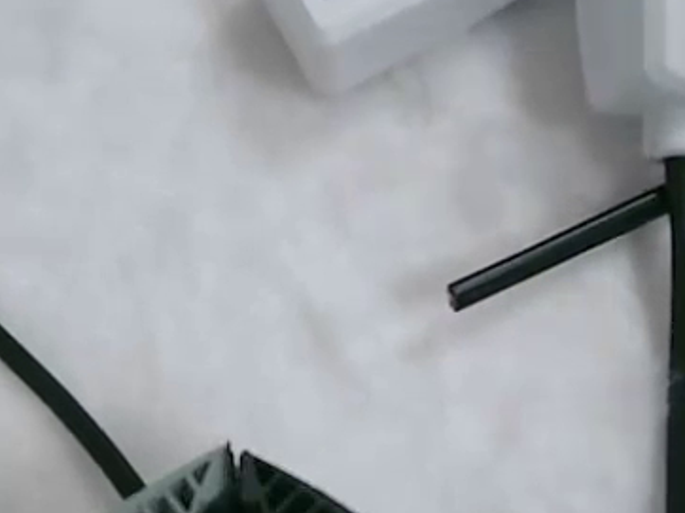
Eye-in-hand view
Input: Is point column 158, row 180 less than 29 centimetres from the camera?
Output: yes
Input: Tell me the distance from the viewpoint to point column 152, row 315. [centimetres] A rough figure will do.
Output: 16 centimetres
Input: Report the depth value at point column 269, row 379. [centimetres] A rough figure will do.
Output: 15 centimetres
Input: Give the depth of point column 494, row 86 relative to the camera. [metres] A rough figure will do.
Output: 0.16 metres
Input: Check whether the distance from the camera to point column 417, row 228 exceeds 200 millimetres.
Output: no
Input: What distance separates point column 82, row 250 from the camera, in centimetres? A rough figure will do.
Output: 16 centimetres
